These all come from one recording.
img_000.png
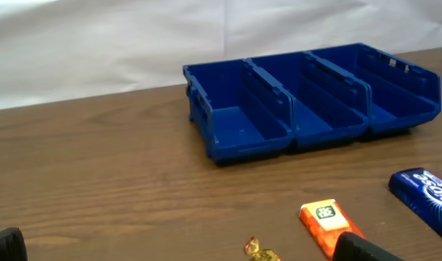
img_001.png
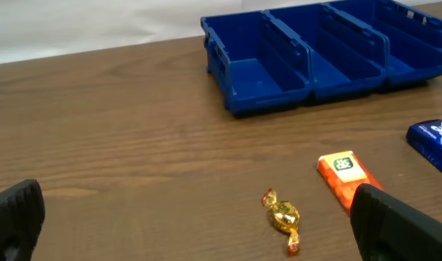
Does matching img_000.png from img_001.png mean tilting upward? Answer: yes
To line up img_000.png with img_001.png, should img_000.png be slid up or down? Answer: up
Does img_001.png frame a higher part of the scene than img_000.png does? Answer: no
